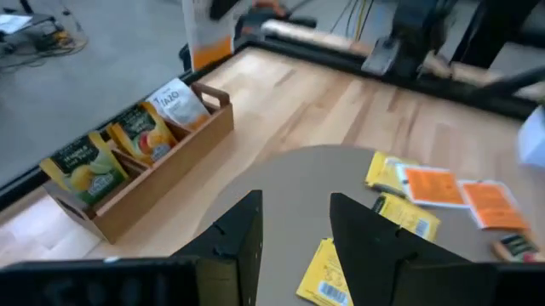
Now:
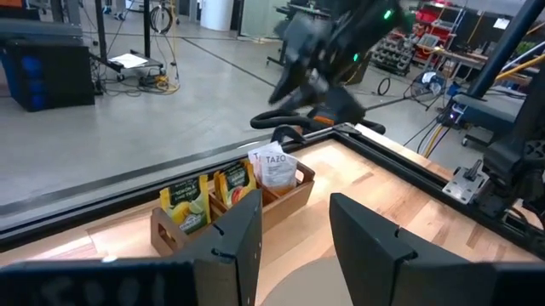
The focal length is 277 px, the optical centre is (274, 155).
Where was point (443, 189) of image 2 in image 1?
[362, 66]
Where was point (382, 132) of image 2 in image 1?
[312, 24]
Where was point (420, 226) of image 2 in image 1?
[345, 108]
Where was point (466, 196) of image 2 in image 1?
[385, 65]
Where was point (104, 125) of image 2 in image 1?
[19, 109]
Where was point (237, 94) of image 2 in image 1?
[156, 28]
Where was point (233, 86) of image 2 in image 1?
[149, 19]
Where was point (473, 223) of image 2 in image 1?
[394, 88]
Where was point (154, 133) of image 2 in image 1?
[81, 101]
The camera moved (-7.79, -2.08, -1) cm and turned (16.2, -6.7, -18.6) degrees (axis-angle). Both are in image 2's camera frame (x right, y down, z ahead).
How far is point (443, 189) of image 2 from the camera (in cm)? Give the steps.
Match in image 1: (362, 66)
Lens distortion: small
Without the rotation = (362, 66) rotated by (-16.2, 6.7, 18.6) degrees = (407, 182)
Shift in x = 407 - 443 = -36 px
Pixels from centre = 407 - 274 = 133 px
Depth = (focal length * move right - pixels from centre * move ahead) / shift = (277 * (-7.79) - 133 * (-1)) / (-36) = (-2157.83 - (-133)) / (-36) = -2024.83 / (-36) = 56.2 cm
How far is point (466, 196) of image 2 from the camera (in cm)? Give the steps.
Match in image 1: (385, 65)
Lens distortion: small
Without the rotation = (385, 65) rotated by (-16.2, 6.7, 18.6) degrees = (431, 188)
Shift in x = 431 - 466 = -35 px
Pixels from centre = 431 - 274 = 157 px
Depth = (focal length * move right - pixels from centre * move ahead) / shift = (277 * (-7.79) - 157 * (-1)) / (-35) = (-2157.83 - (-157)) / (-35) = -2000.83 / (-35) = 57.2 cm
